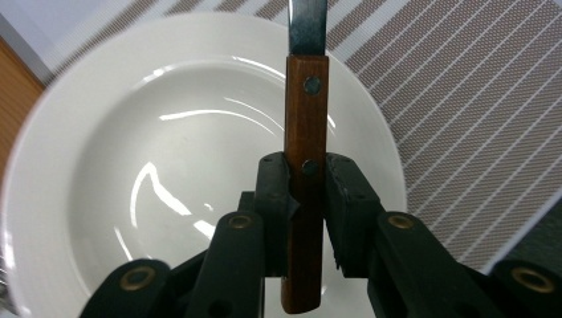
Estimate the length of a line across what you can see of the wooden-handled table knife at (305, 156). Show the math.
True size ≈ 1.3 cm
Opposite edges: (286, 156), (325, 157)
Size in the image = √((325 − 286)² + (157 − 156)²) = 39 px
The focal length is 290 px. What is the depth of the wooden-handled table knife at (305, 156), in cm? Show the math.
Distance from the camera = focal length × true size ÷ size in the image = 290 × 1.3 ÷ 39 = 9.7 cm
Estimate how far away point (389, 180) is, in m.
0.150
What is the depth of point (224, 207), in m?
0.177
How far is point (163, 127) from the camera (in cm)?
18.0
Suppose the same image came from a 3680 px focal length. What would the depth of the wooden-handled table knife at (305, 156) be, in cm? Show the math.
Distance from the camera = focal length × true size ÷ size in the image = 3680 × 1.3 ÷ 39 = 122.7 cm
